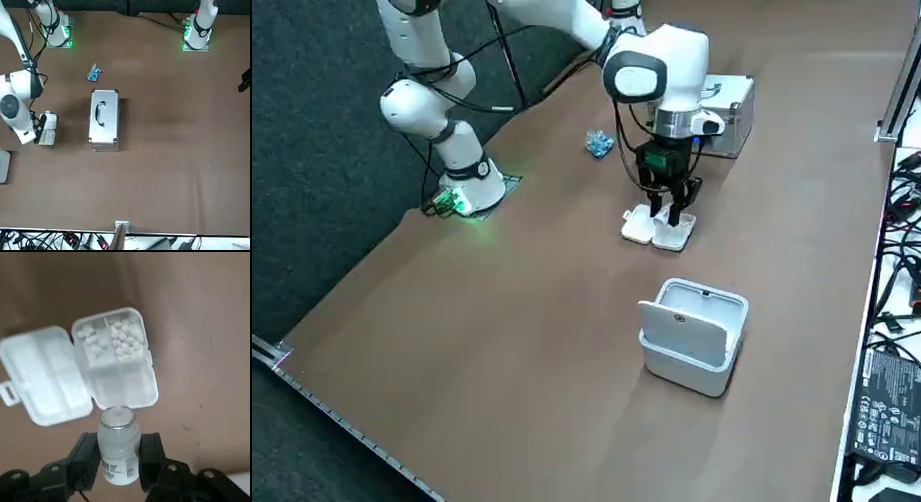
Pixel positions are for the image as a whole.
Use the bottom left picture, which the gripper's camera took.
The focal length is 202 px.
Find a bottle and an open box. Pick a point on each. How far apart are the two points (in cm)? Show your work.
Bottle: pixel (116, 435), depth ~ 12.1 cm
Open box: pixel (121, 372), depth ~ 22.0 cm
Gap across the image ~ 4.2 cm
Depth gap = 22.0 - 12.1 = 9.9 cm
Total distance = sqrt(gap across the image**2 + depth gap**2) = sqrt(4.2**2 + 9.9**2) = 10.8 cm
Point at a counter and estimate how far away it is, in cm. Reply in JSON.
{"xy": [215, 330], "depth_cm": 21.9}
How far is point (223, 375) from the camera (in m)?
0.24
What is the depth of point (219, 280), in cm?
19.9
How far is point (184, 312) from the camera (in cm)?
21.1
